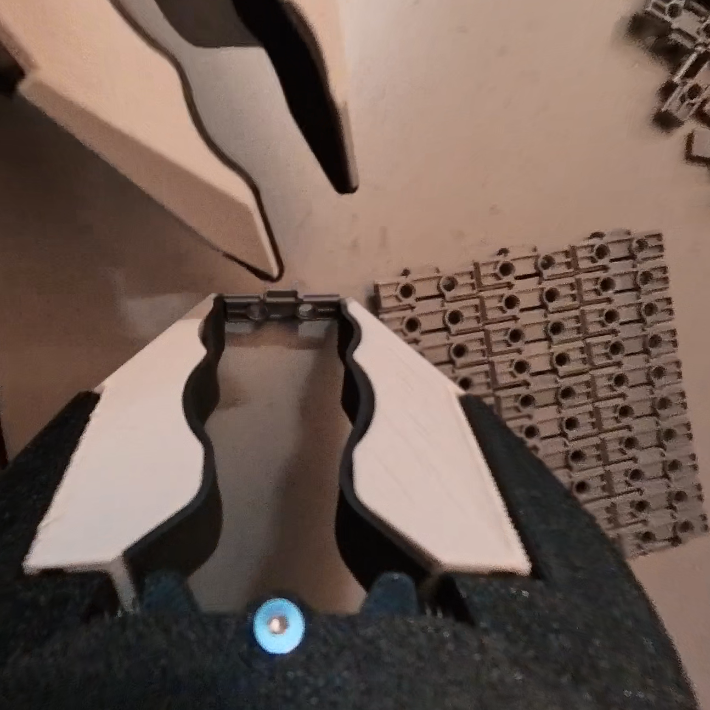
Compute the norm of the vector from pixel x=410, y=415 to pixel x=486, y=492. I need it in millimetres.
20 millimetres.
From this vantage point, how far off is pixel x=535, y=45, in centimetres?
18 centimetres.
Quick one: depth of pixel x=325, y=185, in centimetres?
16 centimetres.
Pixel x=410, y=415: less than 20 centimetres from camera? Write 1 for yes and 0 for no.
1
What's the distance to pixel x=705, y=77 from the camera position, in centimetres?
19 centimetres.
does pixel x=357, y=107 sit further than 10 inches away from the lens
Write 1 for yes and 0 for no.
0
